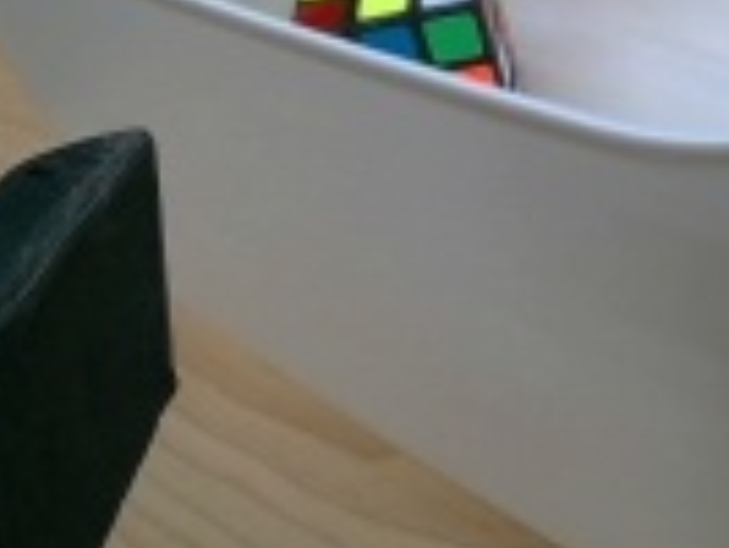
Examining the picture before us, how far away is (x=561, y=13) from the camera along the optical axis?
0.393 m

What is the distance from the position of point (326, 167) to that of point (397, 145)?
0.085 feet

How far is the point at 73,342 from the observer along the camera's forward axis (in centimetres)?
8.3

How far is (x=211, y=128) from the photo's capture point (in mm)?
228

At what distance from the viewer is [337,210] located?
21.6cm

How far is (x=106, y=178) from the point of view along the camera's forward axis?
90 millimetres

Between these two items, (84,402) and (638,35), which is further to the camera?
(638,35)

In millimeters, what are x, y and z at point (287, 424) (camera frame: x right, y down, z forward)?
(-19, 39, 323)

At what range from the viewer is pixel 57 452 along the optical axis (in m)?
0.081

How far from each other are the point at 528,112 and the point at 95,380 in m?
0.080

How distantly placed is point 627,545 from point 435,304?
64mm

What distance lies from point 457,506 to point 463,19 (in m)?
0.130

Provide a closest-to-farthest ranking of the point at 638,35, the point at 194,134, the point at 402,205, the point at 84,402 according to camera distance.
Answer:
the point at 84,402 → the point at 402,205 → the point at 194,134 → the point at 638,35

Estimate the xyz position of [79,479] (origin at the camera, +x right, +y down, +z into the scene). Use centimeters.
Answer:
(-1.9, 1.4, 8.4)

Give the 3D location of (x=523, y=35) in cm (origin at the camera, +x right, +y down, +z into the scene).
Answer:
(5.4, -8.1, 39.6)

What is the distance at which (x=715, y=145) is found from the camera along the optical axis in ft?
0.449

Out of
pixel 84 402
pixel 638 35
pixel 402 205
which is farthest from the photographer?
pixel 638 35

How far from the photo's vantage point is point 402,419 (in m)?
0.273

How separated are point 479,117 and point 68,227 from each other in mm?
85

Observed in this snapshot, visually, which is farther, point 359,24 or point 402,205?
point 359,24

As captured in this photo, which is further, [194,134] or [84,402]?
[194,134]

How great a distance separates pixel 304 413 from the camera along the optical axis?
12.76 inches

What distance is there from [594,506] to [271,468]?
0.353ft
